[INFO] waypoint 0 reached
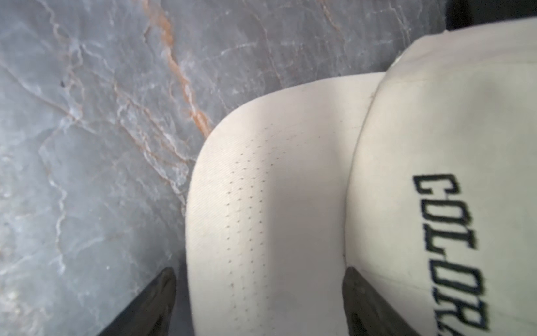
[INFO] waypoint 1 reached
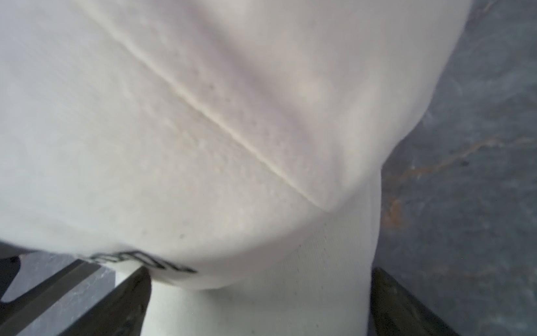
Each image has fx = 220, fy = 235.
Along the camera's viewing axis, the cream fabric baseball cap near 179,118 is 0.049 metres out.
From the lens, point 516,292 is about 0.089 metres away.
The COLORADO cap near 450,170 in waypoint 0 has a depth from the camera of 0.094 metres.
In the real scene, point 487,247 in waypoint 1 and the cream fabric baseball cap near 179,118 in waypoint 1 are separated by 0.123 metres, point to point.
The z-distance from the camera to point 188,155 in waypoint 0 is 0.106 metres.
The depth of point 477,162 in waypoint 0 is 0.088 metres.
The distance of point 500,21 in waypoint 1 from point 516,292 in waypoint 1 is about 0.109 metres.
